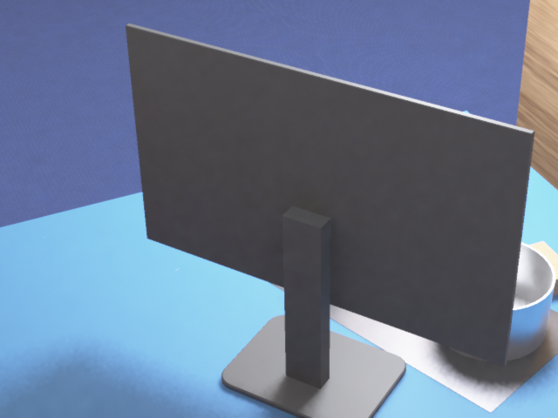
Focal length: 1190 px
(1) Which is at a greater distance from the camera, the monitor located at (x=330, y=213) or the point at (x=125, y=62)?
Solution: the point at (x=125, y=62)
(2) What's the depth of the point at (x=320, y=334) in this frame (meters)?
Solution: 1.56m
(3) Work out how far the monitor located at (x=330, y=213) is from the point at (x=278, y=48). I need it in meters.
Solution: 2.51m
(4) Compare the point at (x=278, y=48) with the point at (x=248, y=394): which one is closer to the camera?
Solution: the point at (x=248, y=394)
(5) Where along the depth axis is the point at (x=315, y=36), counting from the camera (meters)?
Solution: 4.00m
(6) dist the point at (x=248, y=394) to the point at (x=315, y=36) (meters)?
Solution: 2.53m
